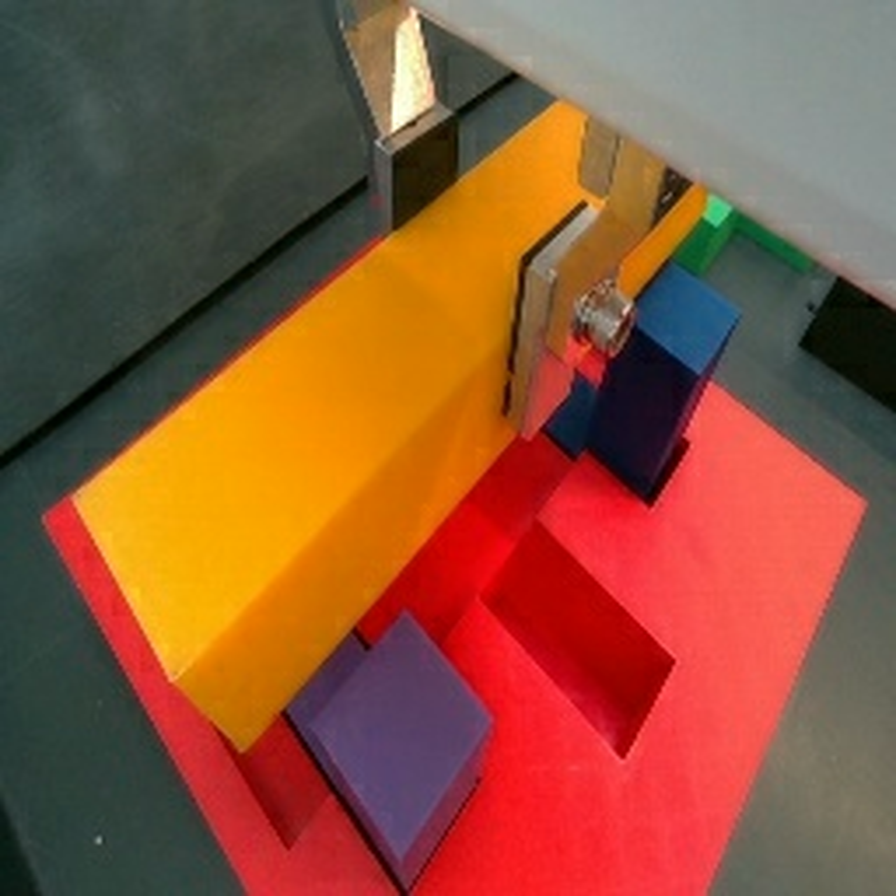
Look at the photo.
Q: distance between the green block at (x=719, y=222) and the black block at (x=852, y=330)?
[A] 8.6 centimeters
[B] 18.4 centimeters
[A] 8.6 centimeters
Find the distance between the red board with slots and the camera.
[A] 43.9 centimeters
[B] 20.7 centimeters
[B] 20.7 centimeters
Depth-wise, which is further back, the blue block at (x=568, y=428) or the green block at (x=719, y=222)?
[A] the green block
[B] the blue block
[A] the green block
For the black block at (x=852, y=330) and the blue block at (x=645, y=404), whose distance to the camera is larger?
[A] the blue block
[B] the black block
[B] the black block
